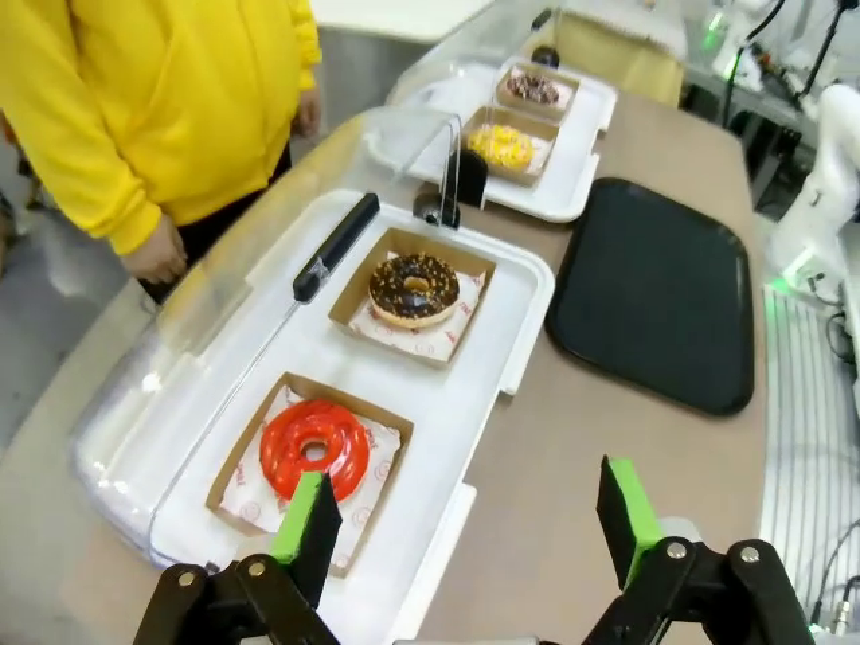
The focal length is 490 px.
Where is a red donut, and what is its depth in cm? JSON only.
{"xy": [305, 423], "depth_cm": 39.3}
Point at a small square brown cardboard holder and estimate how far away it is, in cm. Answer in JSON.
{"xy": [401, 242], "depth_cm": 54.8}
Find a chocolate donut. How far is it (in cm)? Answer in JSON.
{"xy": [413, 288], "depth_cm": 50.2}
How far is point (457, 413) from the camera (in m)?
0.450
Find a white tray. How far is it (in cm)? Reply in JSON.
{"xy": [556, 198], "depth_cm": 63.4}
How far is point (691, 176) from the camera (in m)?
0.721
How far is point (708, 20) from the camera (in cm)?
155.3
